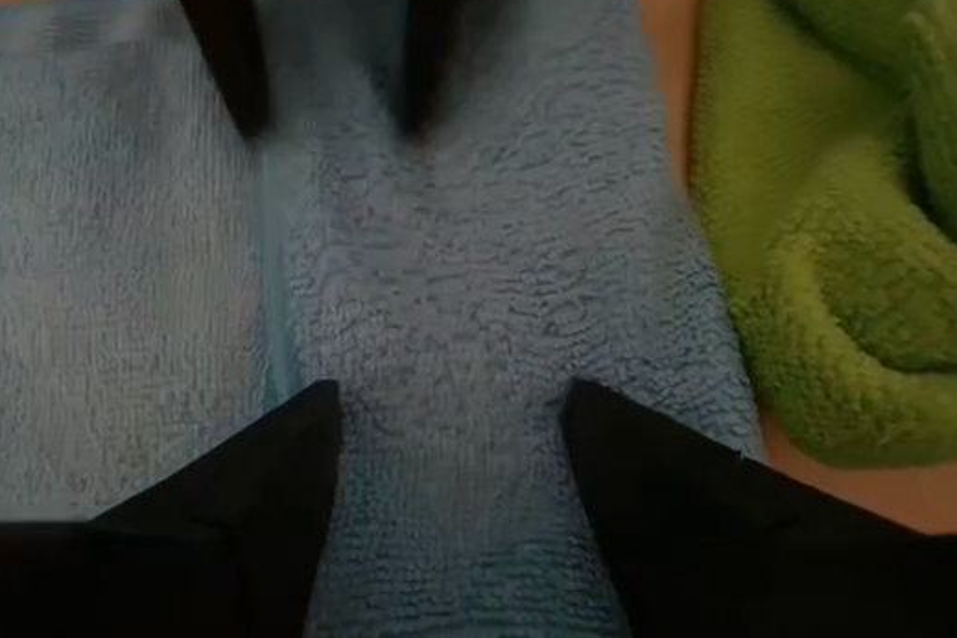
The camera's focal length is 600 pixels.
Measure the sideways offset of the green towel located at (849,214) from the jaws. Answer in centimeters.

6.0 centimeters to the right

